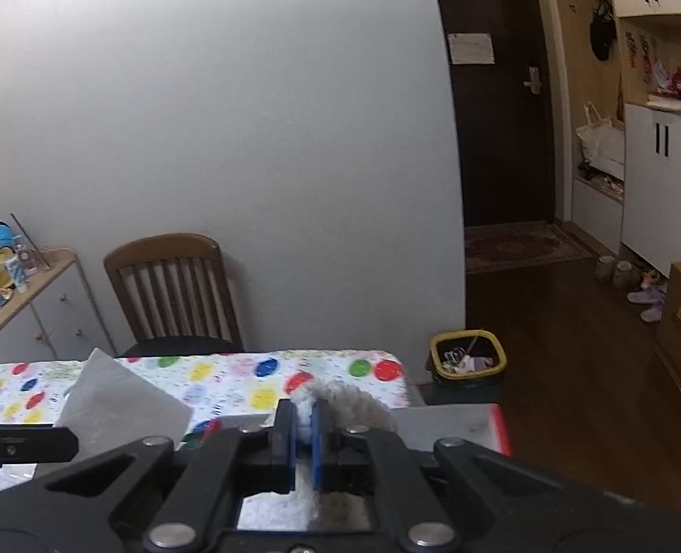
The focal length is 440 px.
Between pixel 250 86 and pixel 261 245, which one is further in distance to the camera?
pixel 261 245

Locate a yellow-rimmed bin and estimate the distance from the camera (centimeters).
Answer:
(466, 356), 137.8 centimeters

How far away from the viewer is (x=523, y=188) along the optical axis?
2.844 metres

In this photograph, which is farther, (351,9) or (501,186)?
(501,186)

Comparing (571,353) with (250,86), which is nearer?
(250,86)

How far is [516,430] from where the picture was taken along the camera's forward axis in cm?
137.2

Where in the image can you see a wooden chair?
(174, 287)

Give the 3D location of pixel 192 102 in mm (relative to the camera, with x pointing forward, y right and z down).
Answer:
(1149, -417, -509)

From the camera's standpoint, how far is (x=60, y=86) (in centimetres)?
109.0

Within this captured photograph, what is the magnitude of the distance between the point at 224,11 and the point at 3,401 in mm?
1117

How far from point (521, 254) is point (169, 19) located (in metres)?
2.280

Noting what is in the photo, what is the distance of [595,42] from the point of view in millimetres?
2200

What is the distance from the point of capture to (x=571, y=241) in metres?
2.629

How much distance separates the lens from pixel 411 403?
0.555 meters

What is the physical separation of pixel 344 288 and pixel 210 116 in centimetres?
67.2

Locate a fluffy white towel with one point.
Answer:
(343, 401)

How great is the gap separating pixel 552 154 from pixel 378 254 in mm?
2094

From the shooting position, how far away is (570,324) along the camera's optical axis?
6.093ft

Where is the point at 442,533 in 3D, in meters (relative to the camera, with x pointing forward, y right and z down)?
(0.055, 0.016, 0.037)

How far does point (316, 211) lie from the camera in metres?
1.295
